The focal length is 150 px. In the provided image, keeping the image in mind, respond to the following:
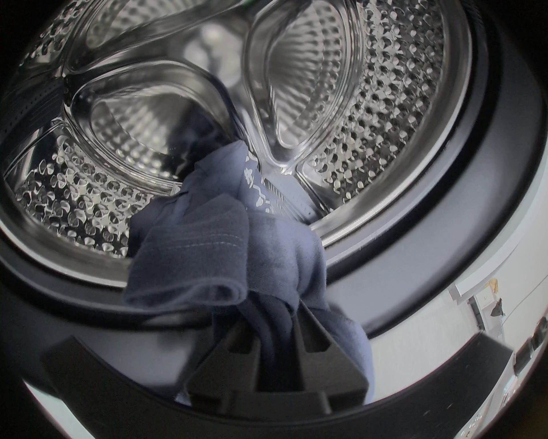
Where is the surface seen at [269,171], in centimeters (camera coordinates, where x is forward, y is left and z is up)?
(29.9, 1.0, 9.7)

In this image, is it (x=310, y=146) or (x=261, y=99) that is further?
(x=310, y=146)

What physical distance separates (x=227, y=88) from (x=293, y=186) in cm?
20.8

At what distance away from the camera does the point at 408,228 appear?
86 millimetres

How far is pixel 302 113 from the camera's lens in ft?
0.787

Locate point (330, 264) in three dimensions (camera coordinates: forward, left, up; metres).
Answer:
(0.105, -0.043, -0.035)

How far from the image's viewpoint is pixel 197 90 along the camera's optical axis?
0.148m

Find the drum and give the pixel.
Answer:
(365,114)

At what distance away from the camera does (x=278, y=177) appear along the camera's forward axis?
30.0 cm

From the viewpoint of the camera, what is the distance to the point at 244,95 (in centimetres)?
17.5

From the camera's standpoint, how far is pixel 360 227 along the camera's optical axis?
109 millimetres

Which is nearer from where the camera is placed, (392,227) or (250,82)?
(392,227)

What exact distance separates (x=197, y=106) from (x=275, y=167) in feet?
0.599

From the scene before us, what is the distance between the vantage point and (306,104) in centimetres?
22.8

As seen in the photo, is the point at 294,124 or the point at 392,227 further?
the point at 294,124

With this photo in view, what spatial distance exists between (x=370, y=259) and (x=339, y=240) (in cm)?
2.9

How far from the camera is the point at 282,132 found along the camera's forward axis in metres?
0.256

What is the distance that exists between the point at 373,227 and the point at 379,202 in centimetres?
2.3
